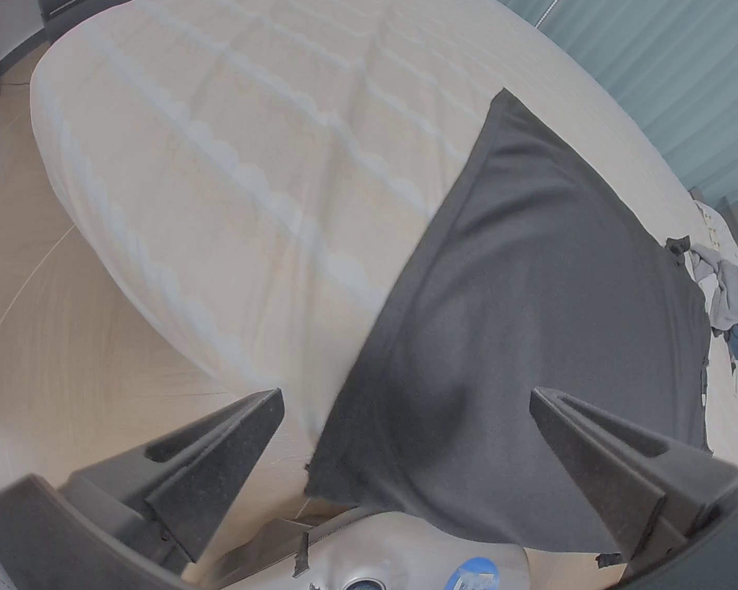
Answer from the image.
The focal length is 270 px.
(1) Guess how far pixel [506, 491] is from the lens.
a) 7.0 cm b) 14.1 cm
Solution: b
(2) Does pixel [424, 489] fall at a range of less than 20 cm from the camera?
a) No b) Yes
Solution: b
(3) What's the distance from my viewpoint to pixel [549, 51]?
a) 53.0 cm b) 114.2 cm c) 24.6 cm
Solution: a
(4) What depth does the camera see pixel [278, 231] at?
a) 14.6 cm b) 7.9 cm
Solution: a
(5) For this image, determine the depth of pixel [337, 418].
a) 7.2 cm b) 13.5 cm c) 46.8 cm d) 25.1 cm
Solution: b
